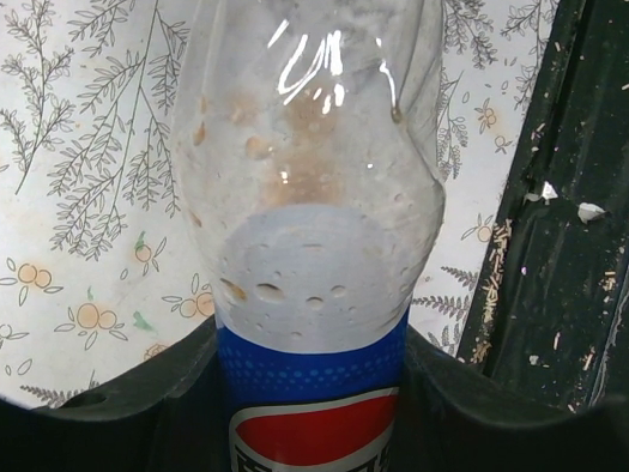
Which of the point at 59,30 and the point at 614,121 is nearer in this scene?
the point at 59,30

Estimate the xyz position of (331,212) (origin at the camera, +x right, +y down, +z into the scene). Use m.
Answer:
(0.003, -0.003, 0.071)

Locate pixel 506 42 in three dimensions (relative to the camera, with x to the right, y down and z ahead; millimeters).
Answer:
(106, -107, 262)

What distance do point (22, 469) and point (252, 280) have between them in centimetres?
4.1

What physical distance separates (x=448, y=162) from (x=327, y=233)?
20.4 cm

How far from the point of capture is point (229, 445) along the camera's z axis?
4.12 inches

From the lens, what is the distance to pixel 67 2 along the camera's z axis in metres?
0.238

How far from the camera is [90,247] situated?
23.9 cm

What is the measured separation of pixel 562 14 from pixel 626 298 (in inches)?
6.58

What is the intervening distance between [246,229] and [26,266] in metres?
0.212

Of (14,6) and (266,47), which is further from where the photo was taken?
(14,6)

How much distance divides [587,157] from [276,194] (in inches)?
10.33

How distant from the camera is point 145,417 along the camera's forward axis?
64mm

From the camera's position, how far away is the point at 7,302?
0.235m

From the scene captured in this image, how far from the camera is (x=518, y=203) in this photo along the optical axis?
0.270m

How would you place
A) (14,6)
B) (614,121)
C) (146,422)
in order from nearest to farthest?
(146,422), (14,6), (614,121)

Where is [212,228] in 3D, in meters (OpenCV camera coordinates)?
(-0.017, -0.001, 0.079)

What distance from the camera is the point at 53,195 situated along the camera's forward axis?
0.238m

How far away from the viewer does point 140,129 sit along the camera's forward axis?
242 mm

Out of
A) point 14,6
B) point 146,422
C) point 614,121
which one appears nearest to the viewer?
point 146,422

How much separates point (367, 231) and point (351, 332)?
0.019 meters

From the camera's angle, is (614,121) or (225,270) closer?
(225,270)

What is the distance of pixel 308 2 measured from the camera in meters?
0.069
